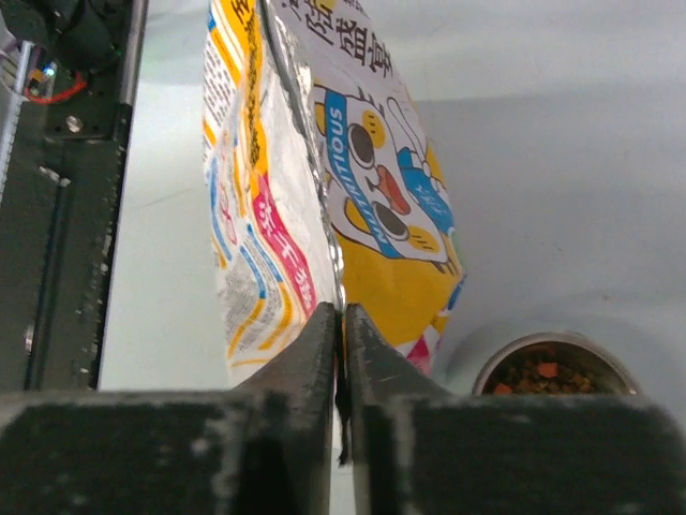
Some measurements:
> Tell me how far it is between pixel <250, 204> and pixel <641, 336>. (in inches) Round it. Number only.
14
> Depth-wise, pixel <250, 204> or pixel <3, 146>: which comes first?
pixel <250, 204>
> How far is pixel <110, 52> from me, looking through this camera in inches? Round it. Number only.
19
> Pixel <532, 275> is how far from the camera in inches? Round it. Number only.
16
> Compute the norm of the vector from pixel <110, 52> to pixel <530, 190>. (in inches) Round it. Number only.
18
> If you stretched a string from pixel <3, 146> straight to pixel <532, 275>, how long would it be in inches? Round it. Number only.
21
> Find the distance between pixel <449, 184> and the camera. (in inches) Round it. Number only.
17
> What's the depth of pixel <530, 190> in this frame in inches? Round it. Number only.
17
